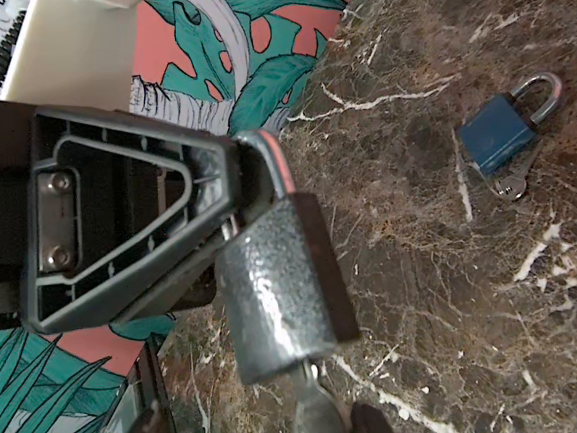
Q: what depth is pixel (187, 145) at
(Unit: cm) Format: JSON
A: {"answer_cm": 12.0}
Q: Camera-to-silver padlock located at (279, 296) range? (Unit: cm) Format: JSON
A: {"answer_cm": 9.4}
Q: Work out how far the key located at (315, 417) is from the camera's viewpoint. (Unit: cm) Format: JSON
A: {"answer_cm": 9.3}
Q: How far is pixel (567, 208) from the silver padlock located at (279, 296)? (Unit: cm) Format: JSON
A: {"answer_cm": 26.0}
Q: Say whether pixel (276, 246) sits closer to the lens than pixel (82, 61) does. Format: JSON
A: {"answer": true}
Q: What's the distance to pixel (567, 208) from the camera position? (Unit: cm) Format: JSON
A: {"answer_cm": 29.7}
